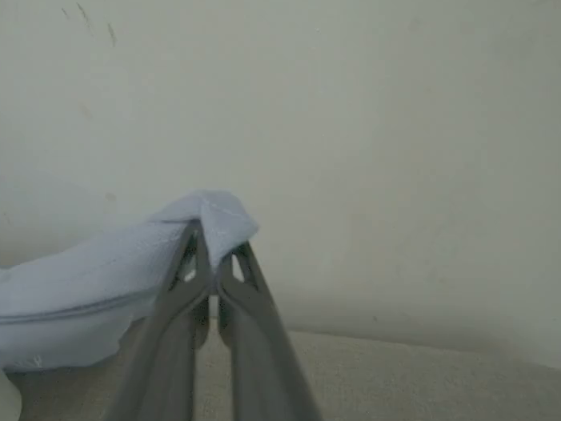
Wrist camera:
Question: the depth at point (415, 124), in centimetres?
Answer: 31.0 centimetres

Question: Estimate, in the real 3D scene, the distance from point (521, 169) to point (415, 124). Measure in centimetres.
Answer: 9.7 centimetres

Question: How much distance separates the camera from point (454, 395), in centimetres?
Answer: 31.6 centimetres

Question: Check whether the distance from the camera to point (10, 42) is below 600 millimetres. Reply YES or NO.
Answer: YES

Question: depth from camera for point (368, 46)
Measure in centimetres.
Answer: 27.1 centimetres

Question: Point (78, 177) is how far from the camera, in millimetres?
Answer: 337 millimetres

